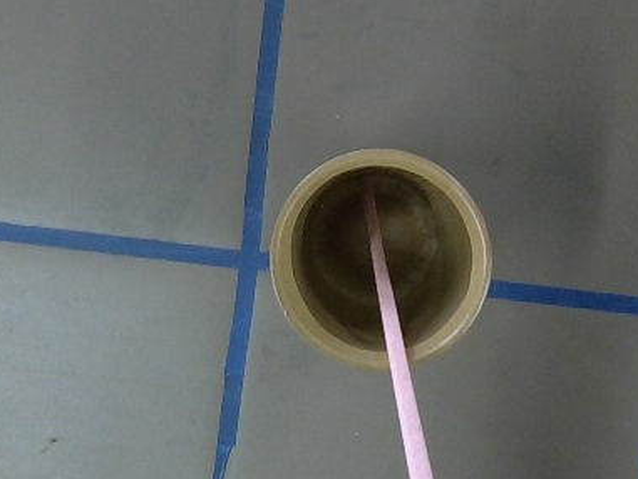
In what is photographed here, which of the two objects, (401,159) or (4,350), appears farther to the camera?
(4,350)

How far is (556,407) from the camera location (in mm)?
412

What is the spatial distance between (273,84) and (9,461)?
24.7 centimetres

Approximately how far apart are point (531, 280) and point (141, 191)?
211mm

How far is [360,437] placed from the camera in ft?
1.374

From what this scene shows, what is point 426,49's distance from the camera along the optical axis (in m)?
0.402

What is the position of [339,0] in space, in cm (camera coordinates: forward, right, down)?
(40.3, 1.0, -12.3)

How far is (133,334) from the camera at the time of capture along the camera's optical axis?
42.0 cm

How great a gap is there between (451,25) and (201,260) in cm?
17.8

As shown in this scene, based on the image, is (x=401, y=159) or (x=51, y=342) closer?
(x=401, y=159)

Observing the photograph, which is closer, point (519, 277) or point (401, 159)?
point (401, 159)

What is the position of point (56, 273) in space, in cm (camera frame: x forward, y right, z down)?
(42.0, -13.8, 1.8)

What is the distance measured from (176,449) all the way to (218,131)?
17.2 cm

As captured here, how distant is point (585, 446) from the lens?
0.413 meters

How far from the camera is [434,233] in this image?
0.391 meters

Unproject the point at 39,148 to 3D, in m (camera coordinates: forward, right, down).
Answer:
(0.416, -0.145, -0.047)

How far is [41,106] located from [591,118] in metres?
0.286

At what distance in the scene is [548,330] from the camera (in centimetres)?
40.9

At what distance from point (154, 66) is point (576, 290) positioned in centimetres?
25.0

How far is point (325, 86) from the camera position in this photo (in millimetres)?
406

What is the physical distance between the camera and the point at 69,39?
0.411m
